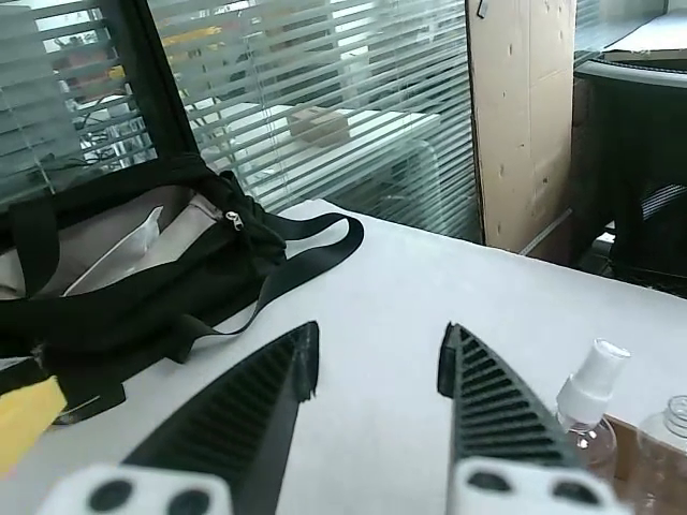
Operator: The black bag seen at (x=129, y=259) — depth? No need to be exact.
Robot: 52cm
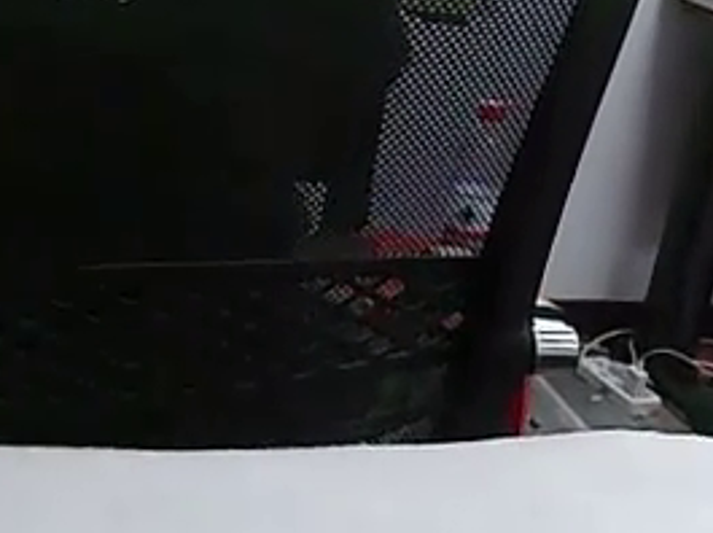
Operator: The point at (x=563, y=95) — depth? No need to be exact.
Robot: 61cm
